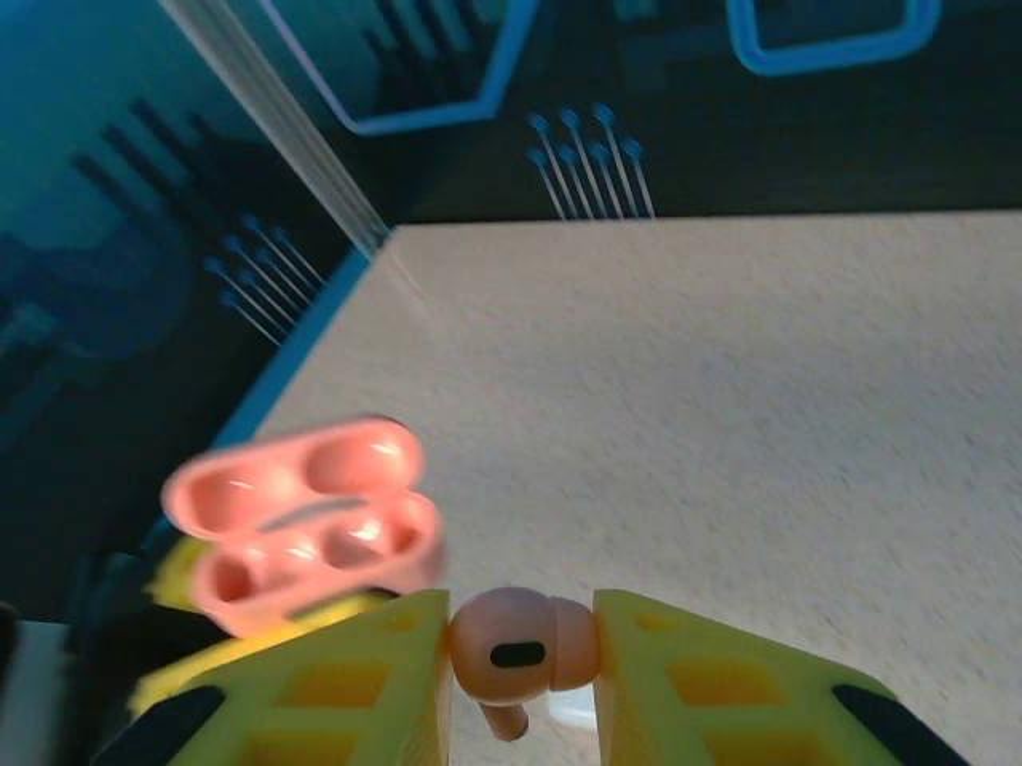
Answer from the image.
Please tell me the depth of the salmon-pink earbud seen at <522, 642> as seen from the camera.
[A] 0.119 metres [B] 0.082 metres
B
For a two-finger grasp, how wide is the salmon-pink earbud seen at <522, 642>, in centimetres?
1.9 centimetres
